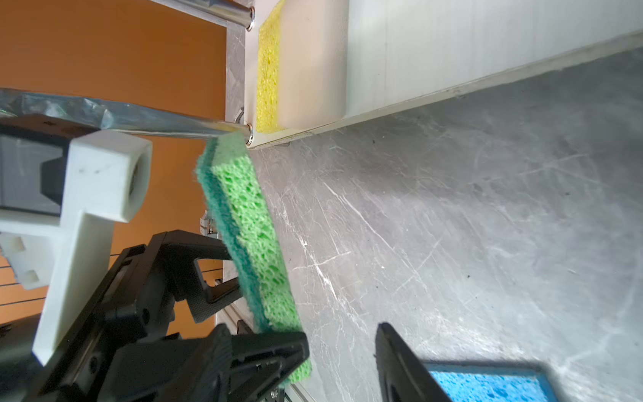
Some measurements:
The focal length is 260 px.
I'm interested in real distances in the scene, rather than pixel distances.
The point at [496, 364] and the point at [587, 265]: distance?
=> The Euclidean distance from the point at [496, 364] to the point at [587, 265] measures 86 millimeters.
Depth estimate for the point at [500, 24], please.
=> In this image, the depth of the point at [500, 24] is roughly 128 millimeters.
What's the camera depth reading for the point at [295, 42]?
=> The distance from the camera to the point at [295, 42] is 224 millimeters.
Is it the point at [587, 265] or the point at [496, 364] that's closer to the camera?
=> Weighing the point at [587, 265] against the point at [496, 364] for camera distance, the nearer is the point at [587, 265].
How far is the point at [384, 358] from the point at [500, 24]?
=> The estimated distance from the point at [500, 24] to the point at [384, 358] is 149 millimeters.
